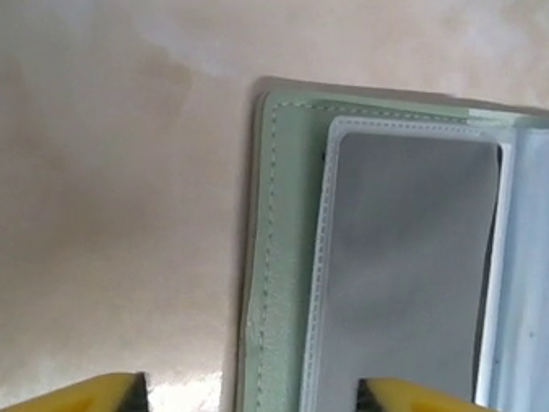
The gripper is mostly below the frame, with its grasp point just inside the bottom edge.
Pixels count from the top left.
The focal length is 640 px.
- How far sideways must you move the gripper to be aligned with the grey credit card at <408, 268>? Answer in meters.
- Probably 0.038m right.
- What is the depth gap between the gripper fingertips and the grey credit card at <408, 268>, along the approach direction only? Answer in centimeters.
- Something like 6.1cm.
